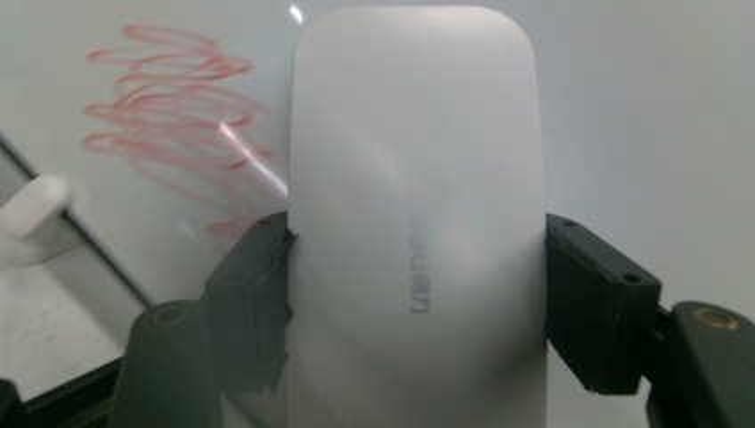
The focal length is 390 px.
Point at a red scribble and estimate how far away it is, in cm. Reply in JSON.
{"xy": [184, 120], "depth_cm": 12.4}
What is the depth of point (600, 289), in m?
0.069
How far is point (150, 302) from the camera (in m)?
0.121
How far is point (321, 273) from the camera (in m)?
0.085
